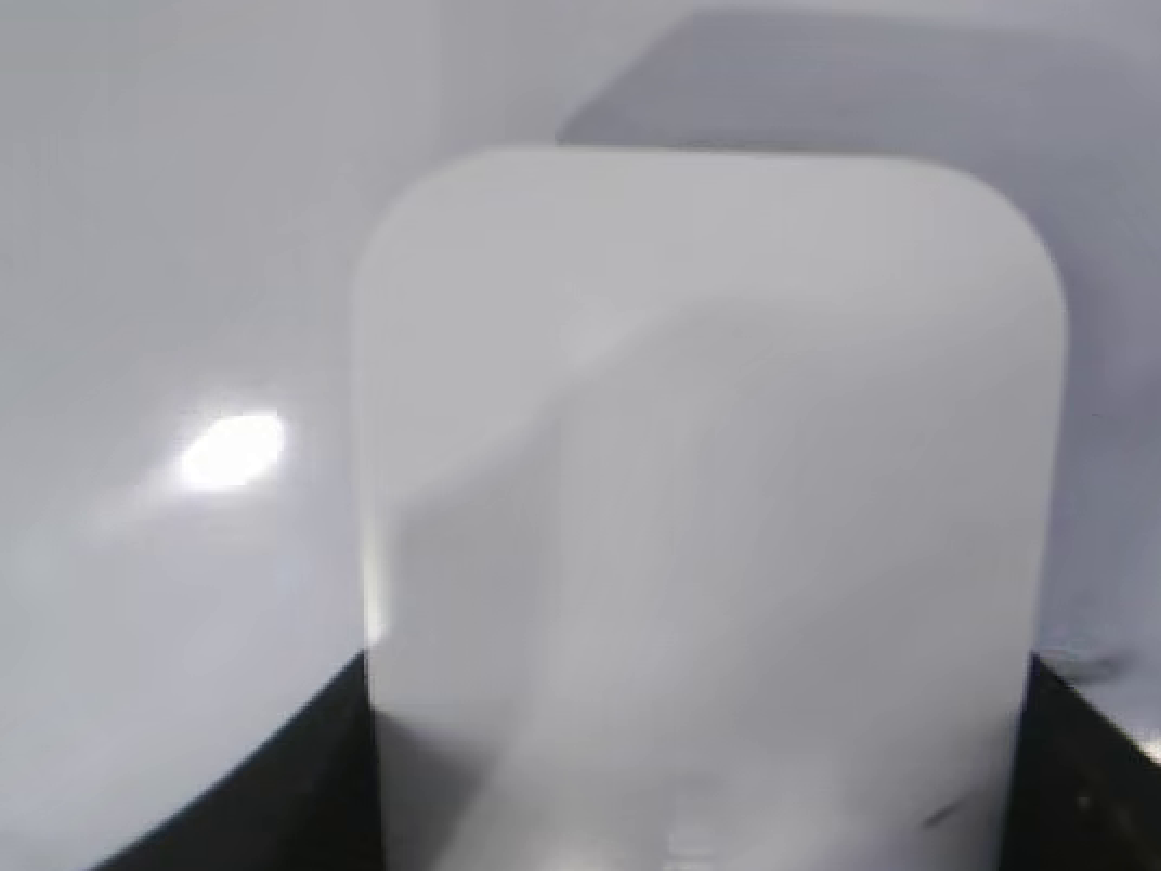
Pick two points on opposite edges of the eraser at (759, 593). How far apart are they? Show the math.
Real size: about 6.5 cm
Endpoints: (364, 593), (1036, 593)
Apparent size = 1036 - 364 = 672 px
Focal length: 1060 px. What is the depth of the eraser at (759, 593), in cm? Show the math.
Depth = focal length * real size / apparent size = 1060 * 6.5 / 672 = 10.3 cm
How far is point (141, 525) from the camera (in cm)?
14.7
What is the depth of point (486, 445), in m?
0.099
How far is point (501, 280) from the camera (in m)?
0.097
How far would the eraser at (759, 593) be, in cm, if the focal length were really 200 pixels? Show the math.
Depth = focal length * real size / apparent size = 200 * 6.5 / 672 = 1.9 cm
